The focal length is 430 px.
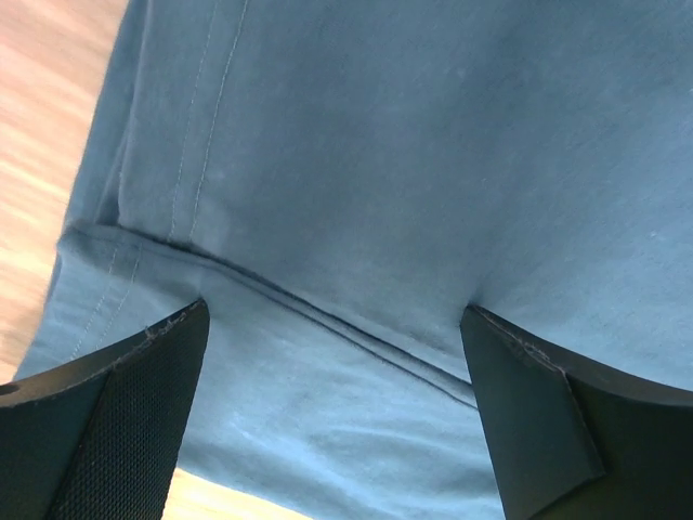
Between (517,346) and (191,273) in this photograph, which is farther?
(191,273)

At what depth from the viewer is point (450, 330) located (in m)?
0.152

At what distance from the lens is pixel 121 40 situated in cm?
10.9

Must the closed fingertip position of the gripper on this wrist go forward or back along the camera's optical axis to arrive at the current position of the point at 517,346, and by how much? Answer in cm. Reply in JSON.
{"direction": "back", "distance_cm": 4.3}

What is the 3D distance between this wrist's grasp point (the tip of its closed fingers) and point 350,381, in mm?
32

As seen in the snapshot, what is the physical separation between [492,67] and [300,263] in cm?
8.0

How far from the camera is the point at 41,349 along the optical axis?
6.67 inches

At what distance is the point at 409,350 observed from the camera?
0.516ft

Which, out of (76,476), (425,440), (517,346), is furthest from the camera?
(425,440)

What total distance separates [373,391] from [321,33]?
4.91 inches

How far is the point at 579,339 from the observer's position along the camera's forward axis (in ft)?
0.504

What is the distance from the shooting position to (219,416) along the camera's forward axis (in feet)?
0.601

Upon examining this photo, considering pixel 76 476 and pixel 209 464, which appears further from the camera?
pixel 209 464

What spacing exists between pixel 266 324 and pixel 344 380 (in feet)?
0.125

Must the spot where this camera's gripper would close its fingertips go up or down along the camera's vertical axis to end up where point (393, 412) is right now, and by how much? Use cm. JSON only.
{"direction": "down", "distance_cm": 4.3}

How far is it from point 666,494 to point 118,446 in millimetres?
99

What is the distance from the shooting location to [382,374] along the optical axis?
0.529 feet

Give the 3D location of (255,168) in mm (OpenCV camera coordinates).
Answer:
(-27, -28, 126)

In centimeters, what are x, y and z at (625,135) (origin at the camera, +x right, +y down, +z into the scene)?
(7.7, -3.5, 11.6)

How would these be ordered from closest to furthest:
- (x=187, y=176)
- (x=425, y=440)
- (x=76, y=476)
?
1. (x=76, y=476)
2. (x=187, y=176)
3. (x=425, y=440)

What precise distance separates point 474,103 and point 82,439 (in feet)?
0.384

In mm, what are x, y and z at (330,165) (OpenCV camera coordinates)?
(-5, -28, 124)

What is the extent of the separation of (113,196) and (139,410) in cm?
7.0

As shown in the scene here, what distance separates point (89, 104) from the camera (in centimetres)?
11.9

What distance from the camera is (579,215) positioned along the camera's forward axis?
12.9 cm

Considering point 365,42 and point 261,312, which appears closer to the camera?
point 365,42

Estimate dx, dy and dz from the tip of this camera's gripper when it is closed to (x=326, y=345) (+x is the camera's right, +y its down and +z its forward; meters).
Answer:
(-0.004, 0.012, 0.006)
